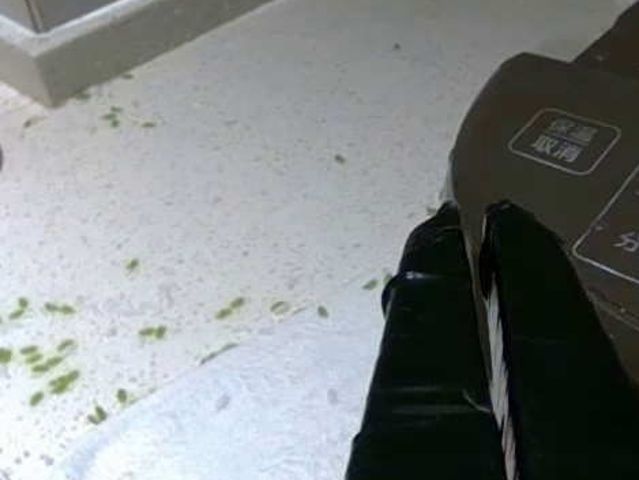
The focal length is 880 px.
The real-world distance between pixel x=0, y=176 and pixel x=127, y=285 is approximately 5.6 in.
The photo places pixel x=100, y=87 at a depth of 24.9 in.
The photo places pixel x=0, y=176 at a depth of 22.2 in.
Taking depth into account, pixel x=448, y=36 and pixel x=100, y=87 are 9.8 in apart.
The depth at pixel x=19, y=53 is 24.0 in.
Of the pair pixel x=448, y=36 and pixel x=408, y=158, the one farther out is pixel x=448, y=36.
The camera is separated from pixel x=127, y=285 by 18.7 in.
